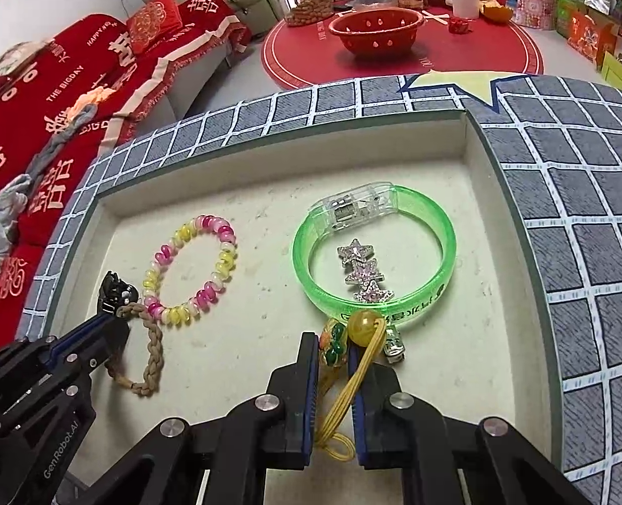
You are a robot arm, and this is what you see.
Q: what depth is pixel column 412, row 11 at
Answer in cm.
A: 44.9cm
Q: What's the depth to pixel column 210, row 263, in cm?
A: 17.7cm
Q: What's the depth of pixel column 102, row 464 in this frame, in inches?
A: 5.0in
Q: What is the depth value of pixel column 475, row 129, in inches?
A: 5.3in
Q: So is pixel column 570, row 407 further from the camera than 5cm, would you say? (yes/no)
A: yes
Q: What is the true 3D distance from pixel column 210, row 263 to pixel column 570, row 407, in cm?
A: 20.2cm
